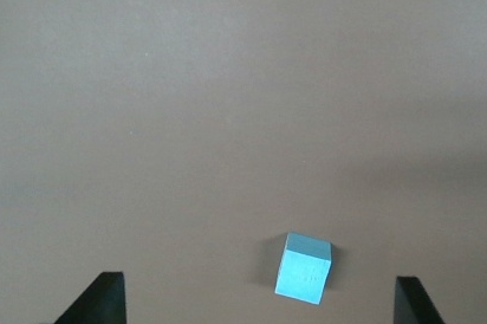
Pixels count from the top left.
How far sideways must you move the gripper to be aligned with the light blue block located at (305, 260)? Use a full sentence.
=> To line the gripper up with the light blue block located at (305, 260), it needs to move 29 millimetres to the right.
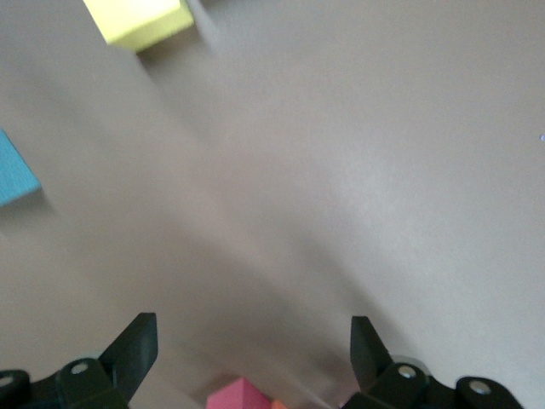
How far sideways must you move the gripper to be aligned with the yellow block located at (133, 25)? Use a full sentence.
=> To line the gripper up with the yellow block located at (133, 25), it needs to move 88 millimetres to the left.
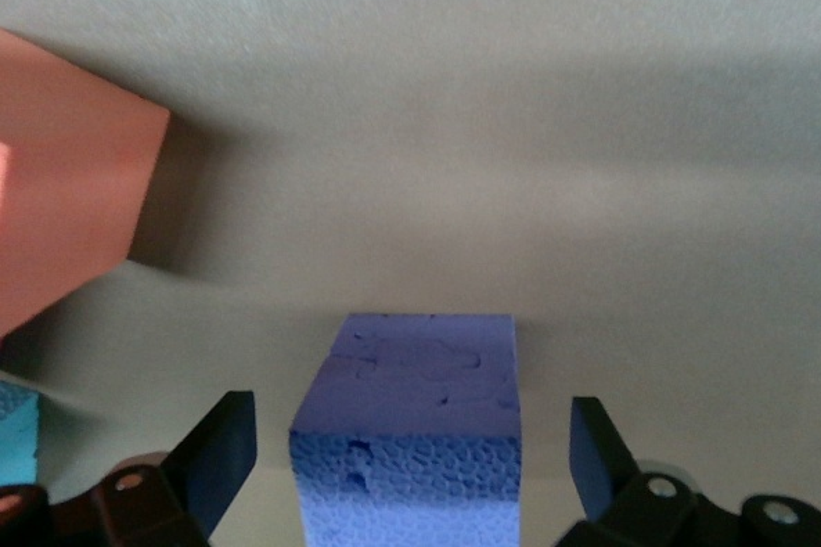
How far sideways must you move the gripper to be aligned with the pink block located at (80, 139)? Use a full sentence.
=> To line the gripper up with the pink block located at (80, 139), it needs to move 82 millimetres to the left.
